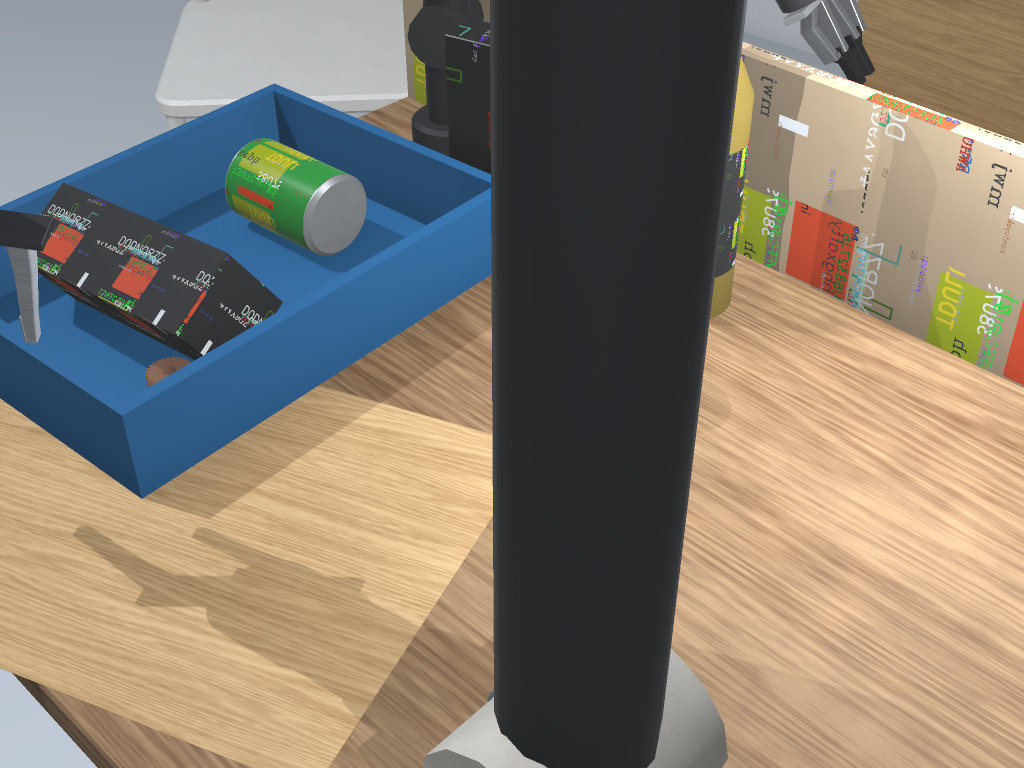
1. Estimate the camera's range to the box @ 149,275.
Relative to the camera, the box @ 149,275 sits at a depth of 0.990 meters.
2. What is the distance between the camera and the spot at pixel 294,285?
In this image, the depth of the spot at pixel 294,285 is roughly 1.141 meters.
3. Which would the camera see as farther away: the can @ 296,196 or the spot at pixel 195,455?
Between the can @ 296,196 and the spot at pixel 195,455, the object deeper in the scene is the can @ 296,196.
